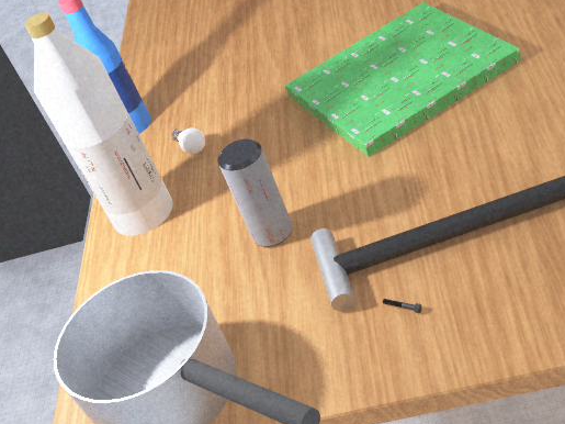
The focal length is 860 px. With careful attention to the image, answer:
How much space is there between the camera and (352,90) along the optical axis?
1207mm

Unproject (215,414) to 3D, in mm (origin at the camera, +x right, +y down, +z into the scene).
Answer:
(-69, 209, 890)

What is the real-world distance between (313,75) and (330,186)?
0.231 meters

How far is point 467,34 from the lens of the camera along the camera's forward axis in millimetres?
1222

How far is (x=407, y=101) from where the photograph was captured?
1.151m

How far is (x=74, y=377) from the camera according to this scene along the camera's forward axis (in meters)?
0.915

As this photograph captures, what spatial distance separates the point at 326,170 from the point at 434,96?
0.174m

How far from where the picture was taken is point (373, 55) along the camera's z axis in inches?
49.41

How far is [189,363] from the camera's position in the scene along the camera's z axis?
828 millimetres

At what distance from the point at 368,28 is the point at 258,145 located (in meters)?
0.454

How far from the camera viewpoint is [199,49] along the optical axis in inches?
57.66

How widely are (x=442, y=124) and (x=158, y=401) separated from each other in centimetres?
53.3

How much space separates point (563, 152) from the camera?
102.6 cm

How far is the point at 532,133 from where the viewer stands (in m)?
1.066

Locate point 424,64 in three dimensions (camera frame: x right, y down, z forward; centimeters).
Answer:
(19.6, -20.4, 120.2)

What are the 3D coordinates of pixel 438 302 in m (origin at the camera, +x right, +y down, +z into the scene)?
(0.165, 0.096, 0.917)
